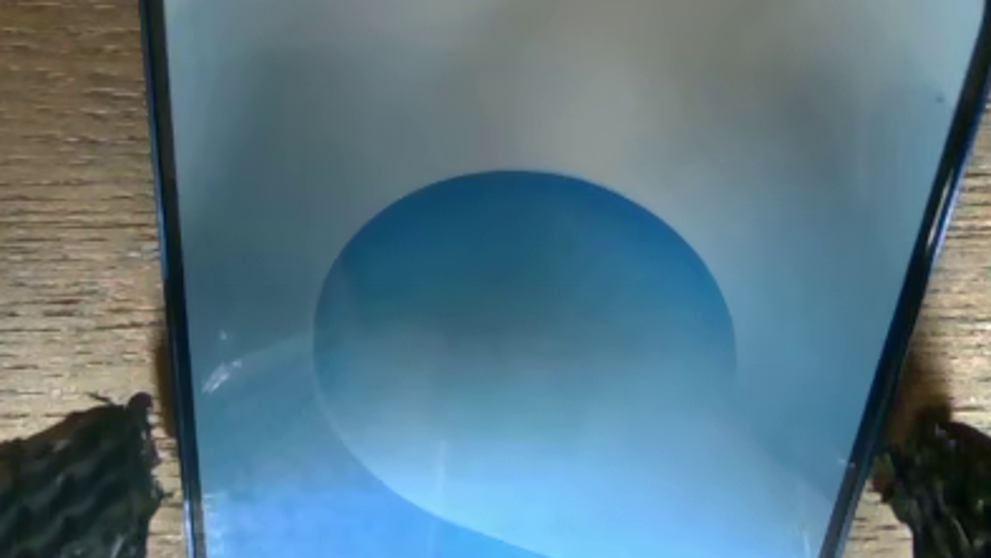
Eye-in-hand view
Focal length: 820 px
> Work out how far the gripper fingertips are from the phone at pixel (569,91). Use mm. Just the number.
46
